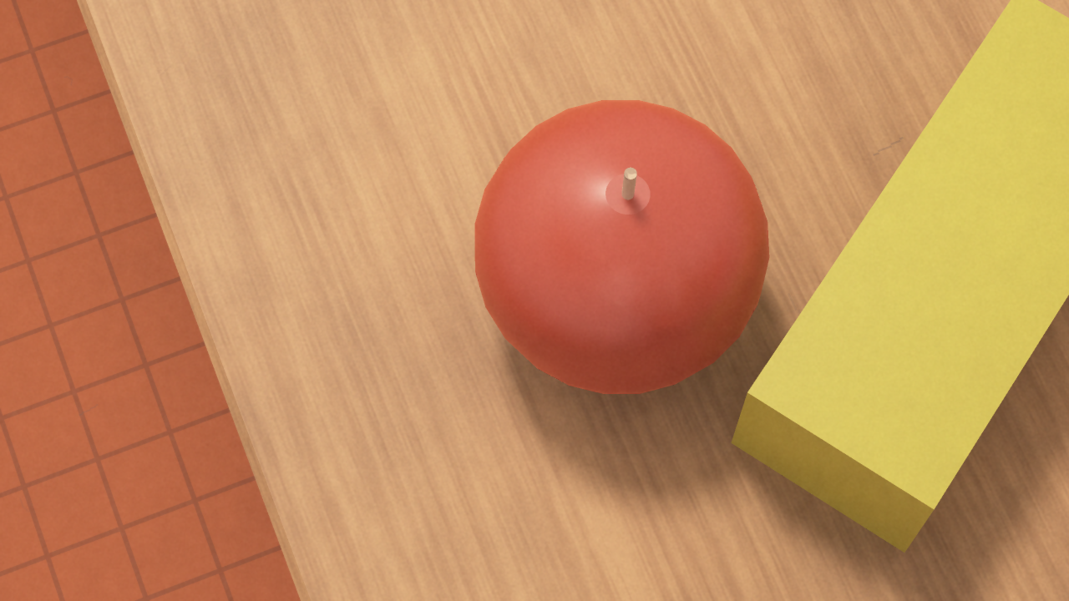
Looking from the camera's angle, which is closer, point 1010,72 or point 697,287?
point 697,287

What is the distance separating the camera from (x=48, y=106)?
1.387 m

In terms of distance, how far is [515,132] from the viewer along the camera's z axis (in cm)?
51.4

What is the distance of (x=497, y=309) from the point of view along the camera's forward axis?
0.463 metres

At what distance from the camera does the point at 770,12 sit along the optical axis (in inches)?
20.69

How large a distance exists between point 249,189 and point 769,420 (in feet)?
0.430

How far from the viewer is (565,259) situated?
44.7 cm

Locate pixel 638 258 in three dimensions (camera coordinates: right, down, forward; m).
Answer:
(0.020, -0.008, 0.444)

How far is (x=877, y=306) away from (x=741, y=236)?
0.108ft

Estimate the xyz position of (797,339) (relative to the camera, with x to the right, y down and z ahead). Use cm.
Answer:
(5.3, 0.8, 46.0)

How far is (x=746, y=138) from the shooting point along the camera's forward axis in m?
0.514

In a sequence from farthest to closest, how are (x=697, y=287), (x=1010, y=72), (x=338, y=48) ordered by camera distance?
1. (x=338, y=48)
2. (x=1010, y=72)
3. (x=697, y=287)

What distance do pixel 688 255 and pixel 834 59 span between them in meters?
0.096

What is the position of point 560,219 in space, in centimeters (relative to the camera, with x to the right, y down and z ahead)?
(0.5, -1.6, 44.8)

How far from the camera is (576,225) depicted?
446 millimetres

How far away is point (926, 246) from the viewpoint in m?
0.467

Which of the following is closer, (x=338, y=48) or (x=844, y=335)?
(x=844, y=335)

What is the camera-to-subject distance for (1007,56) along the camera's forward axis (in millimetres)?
483

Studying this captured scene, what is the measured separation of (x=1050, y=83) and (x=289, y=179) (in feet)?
0.553

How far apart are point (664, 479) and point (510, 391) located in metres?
0.038

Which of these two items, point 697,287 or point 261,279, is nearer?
point 697,287

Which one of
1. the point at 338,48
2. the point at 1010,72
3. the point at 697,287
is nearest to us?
the point at 697,287
